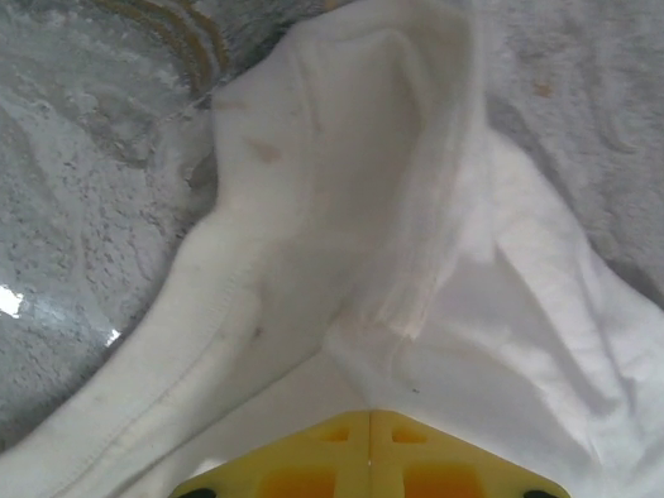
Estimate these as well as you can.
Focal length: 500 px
I want to know how far pixel (x=434, y=171) is from the camera. Answer in a sentence. That's 15.4cm.
Determine whether pixel (x=411, y=420) or pixel (x=288, y=419) is closer to the camera. Answer in a sentence. The nearer one is pixel (x=411, y=420).
What's the camera depth reading for pixel (x=428, y=393)? Answer in a sentence. The camera is 18.9cm from pixel (x=428, y=393).
Give me the direct distance from pixel (x=434, y=171) to pixel (x=428, y=393). Answer in a sentence. It's about 8.8cm.
What is the depth value of pixel (x=449, y=195)? Tell me briefly. Estimated at 15.5cm.
How far apart are pixel (x=411, y=420) and pixel (x=490, y=247) in real space, point to point? Answer in a sentence. The distance is about 10.5cm.
From this vantage point, how far off is pixel (x=490, y=247)? Tell me briefly. 17.4cm or so.
For this image, is pixel (x=488, y=161) less than 30cm away from the camera? Answer yes or no. yes
